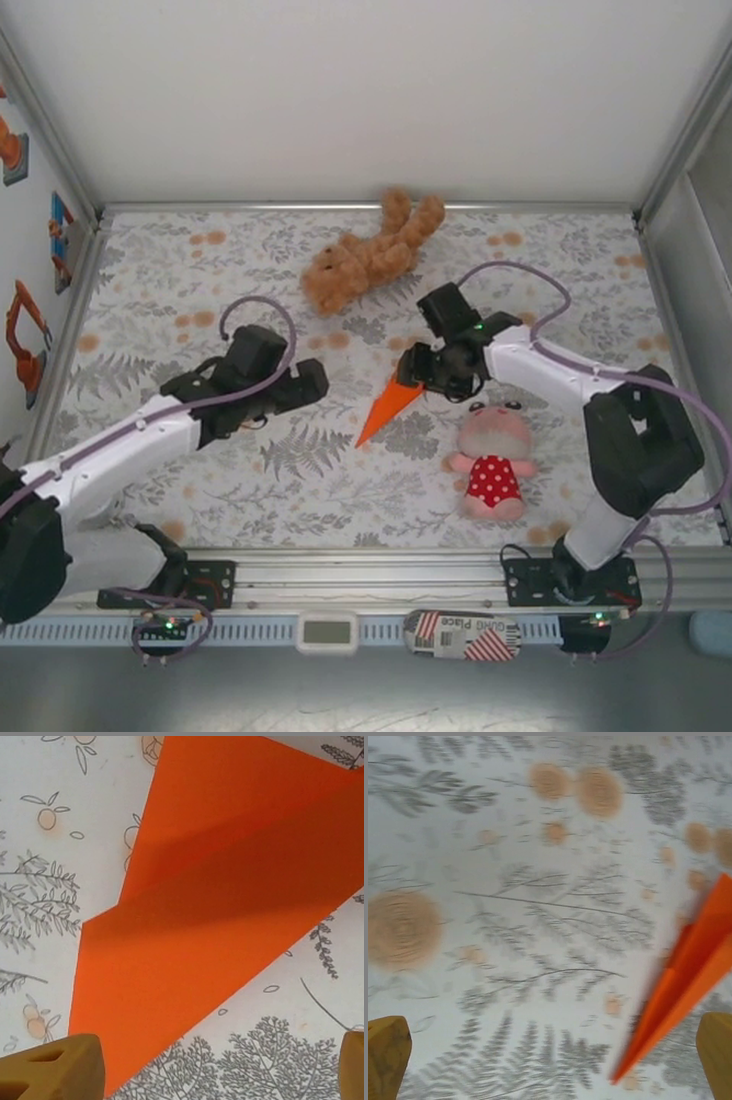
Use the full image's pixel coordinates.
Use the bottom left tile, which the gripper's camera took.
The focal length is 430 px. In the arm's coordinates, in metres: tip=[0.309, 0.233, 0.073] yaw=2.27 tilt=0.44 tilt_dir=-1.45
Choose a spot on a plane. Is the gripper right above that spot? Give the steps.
Plane: pixel (251, 900)
Going straight down, the gripper lands at: (284, 963)
Error right in the picture: about -0.005 m
Error up in the picture: about 0.027 m
Picture right, in the arm's axes = (cos(yaw), sin(yaw)) = (cos(2.27), sin(2.27)) = (-0.644, 0.765)
Picture up, in the arm's axes = (-sin(yaw), cos(yaw)) = (-0.765, -0.644)
Move = error right * picture right + error up * picture up = -0.005 * (-0.644, 0.765) + 0.027 * (-0.765, -0.644) = (-0.017, -0.021) m
Goal = tip + move = (0.309, 0.233) + (-0.017, -0.021) = (0.292, 0.212) m
Distance to move = sqrt((-0.017)^2 + (-0.021)^2) = 0.027 m
Lined up (within 0.02 m)? 0.027 >= 0.02, so no
